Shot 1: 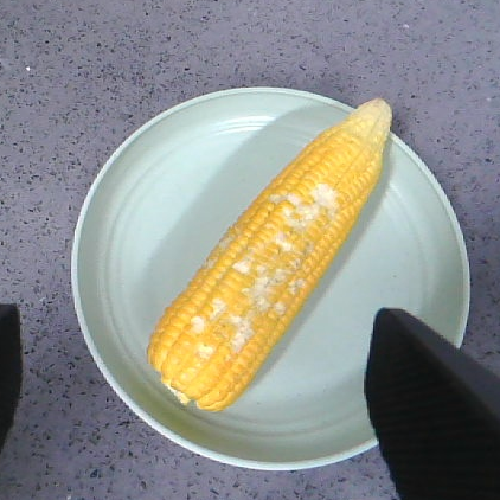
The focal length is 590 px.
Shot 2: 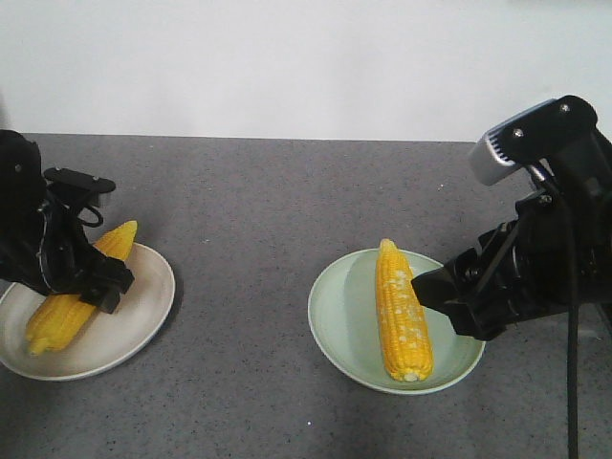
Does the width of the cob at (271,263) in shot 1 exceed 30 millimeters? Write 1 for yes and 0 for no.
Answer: 1
